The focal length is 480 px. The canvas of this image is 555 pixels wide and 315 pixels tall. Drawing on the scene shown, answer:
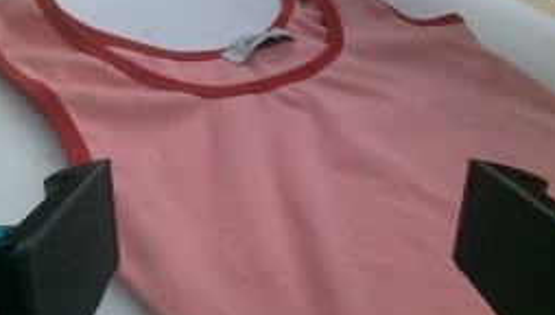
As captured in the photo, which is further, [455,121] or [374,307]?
[455,121]

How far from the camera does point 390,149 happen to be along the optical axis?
268 millimetres

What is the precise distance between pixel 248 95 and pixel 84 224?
194mm

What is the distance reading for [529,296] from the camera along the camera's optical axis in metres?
0.086

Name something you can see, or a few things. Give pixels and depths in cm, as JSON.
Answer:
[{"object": "pink cloth", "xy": [306, 206], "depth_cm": 22.4}]

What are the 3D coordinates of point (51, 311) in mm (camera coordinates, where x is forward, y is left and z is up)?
(71, 36, -24)

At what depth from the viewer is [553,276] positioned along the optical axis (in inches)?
3.17

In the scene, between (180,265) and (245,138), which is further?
(245,138)

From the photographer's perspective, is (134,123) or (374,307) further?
(134,123)

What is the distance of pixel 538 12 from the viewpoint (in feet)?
1.531

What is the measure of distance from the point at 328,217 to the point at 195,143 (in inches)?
2.96

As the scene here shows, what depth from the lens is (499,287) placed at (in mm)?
95

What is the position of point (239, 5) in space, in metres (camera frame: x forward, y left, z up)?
(0.347, 0.028, 0.109)

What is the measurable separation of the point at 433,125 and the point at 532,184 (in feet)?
0.673

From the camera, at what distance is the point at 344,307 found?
0.190 metres

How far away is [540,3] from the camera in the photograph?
51.6 centimetres

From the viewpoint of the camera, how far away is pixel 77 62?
0.829 ft

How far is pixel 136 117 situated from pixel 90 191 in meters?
0.156
